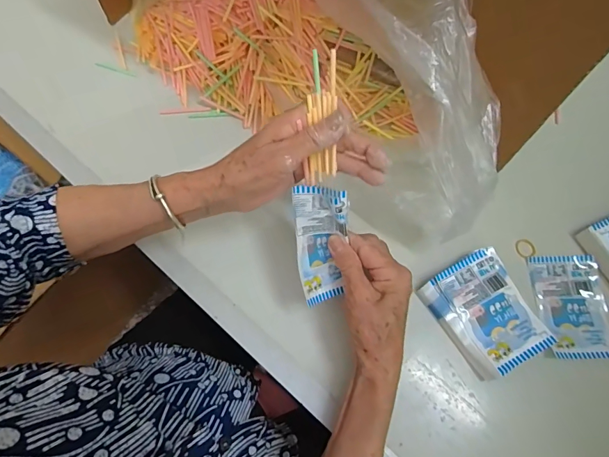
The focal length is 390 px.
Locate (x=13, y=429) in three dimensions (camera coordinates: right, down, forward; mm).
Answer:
(-169, 117, 226)

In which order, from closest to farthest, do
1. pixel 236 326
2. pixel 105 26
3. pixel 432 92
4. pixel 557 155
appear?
pixel 432 92 → pixel 236 326 → pixel 557 155 → pixel 105 26

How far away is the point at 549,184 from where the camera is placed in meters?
0.45

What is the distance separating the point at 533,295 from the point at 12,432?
0.45m

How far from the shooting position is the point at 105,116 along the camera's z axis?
1.582ft

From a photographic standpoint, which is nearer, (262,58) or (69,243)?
(69,243)

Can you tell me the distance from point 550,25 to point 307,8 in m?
0.28

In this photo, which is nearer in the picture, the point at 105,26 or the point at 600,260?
the point at 600,260

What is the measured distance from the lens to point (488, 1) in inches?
12.71

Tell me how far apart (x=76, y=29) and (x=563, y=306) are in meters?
0.69

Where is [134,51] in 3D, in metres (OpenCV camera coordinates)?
(-0.225, -0.233, 0.513)

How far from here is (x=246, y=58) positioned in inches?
18.71

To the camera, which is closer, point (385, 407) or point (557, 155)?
point (385, 407)

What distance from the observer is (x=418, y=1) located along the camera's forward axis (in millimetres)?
274

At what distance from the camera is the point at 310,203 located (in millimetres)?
332

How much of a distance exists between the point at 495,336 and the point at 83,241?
383 mm

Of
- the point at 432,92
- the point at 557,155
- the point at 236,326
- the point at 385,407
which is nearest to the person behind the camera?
the point at 432,92

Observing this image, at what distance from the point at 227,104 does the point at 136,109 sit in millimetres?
115

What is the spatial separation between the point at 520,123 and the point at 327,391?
0.31 metres

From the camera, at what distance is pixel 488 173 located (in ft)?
0.98

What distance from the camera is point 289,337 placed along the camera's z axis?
0.39 metres

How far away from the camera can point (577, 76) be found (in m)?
0.29

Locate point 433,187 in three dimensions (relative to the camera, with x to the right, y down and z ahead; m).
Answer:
(0.131, -0.041, 0.395)
